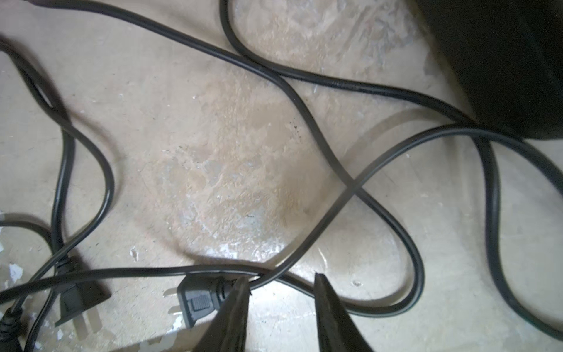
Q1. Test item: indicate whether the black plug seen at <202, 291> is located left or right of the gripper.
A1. Left.

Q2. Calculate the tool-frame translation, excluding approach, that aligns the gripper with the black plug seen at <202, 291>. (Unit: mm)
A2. 50mm left; 30mm down.

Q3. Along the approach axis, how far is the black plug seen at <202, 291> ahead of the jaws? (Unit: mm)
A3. Roughly 19mm.

